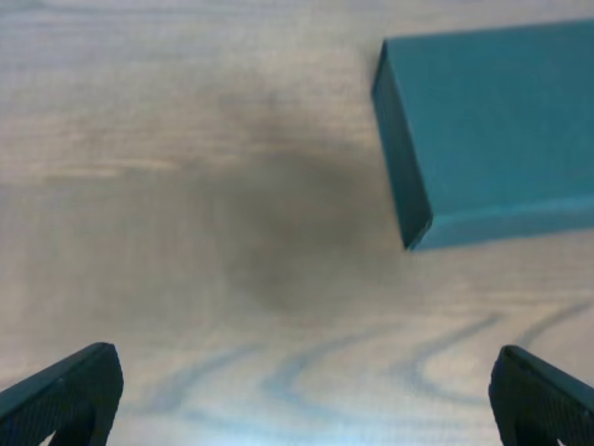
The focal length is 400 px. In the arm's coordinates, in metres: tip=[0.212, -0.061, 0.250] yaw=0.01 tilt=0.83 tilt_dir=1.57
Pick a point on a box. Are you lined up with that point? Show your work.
Box: at (524, 144)
Spot straight below the gripper: (295, 375)
Error right in the picture ≈ 0.179 m
Error up in the picture ≈ 0.171 m
Picture right, in the arm's axes = (cos(yaw), sin(yaw)) = (cos(0.01), sin(0.01)) = (1.000, 0.010)
Picture up, in the arm's axes = (-sin(yaw), cos(yaw)) = (-0.010, 1.000)
Move = error right × picture right + error up × picture up = 0.179 × (1.000, 0.010) + 0.171 × (-0.010, 1.000) = (0.177, 0.173) m
Goal = tip + move = (0.212, -0.061) + (0.177, 0.173) = (0.389, 0.112) m
Distance to move = √(0.177² + 0.173²) = 0.248 m
Lined up (within 0.02 m)? 0.248 ≥ 0.02, so no
